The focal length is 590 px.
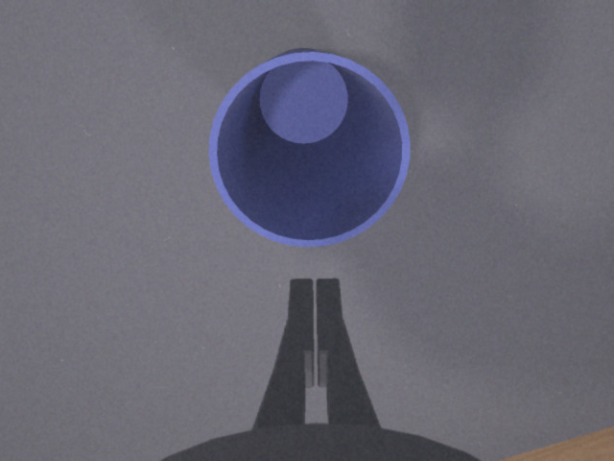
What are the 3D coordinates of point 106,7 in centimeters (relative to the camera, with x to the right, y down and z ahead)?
(-10.0, -11.2, 29.5)

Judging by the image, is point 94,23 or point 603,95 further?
point 603,95

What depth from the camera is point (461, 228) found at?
0.35 m

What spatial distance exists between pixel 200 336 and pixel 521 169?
0.22 metres

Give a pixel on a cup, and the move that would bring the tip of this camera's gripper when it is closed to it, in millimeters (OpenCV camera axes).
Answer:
[309, 149], offset (-1, -60, 164)

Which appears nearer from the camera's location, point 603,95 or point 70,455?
point 603,95

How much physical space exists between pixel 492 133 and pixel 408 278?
100mm

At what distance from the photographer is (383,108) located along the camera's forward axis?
23.2cm

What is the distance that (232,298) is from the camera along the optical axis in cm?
36.6

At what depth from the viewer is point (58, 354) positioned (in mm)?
380

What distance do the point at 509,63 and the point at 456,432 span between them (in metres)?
0.26

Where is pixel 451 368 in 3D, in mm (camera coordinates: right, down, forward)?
(98, 93, 394)

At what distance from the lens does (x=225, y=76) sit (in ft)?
1.02

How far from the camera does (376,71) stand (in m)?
0.31

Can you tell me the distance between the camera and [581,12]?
302 mm

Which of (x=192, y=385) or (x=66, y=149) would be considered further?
(x=192, y=385)

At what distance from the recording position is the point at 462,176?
1.107 ft

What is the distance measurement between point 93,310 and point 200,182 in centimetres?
11.0
